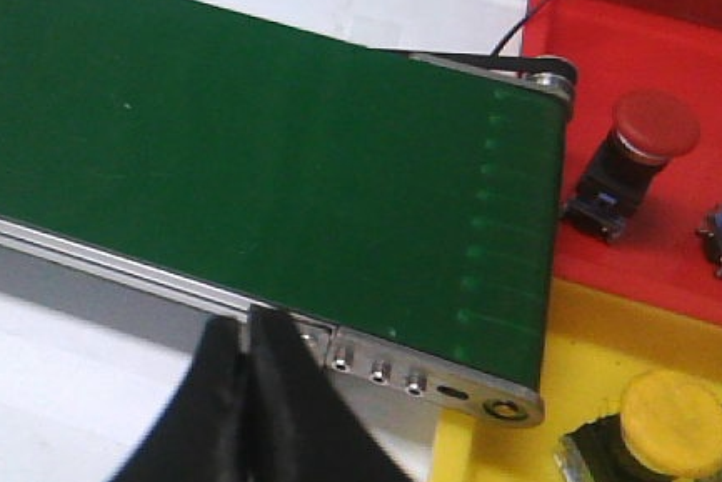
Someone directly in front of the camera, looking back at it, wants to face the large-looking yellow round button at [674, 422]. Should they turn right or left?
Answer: left
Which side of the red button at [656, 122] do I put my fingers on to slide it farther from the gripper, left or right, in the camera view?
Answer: left
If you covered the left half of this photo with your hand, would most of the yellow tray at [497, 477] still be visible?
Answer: yes
